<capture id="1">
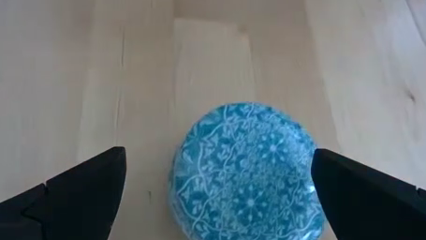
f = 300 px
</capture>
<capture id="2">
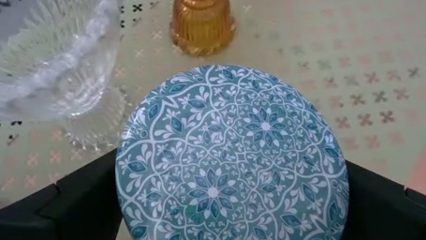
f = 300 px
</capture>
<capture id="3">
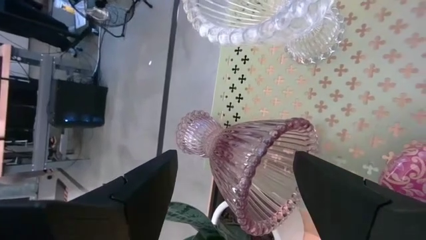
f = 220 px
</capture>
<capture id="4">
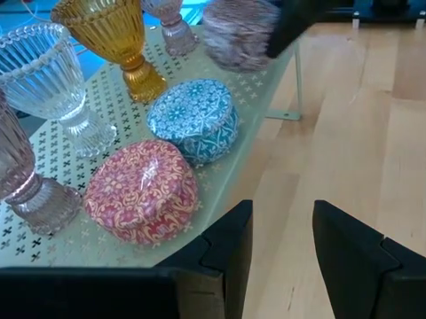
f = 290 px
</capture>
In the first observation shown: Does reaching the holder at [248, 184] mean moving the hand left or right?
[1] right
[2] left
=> 1
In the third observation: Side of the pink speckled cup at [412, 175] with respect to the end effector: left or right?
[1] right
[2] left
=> 1
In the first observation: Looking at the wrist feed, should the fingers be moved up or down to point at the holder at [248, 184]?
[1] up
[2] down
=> 2
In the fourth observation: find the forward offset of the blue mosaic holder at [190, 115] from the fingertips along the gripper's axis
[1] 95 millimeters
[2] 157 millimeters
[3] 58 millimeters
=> 1
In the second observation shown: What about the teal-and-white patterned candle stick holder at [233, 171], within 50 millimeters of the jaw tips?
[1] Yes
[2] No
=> 1
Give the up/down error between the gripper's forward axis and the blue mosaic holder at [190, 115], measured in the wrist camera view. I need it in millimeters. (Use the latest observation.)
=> 19 millimeters up
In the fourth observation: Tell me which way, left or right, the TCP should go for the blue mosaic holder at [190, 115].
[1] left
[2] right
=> 1
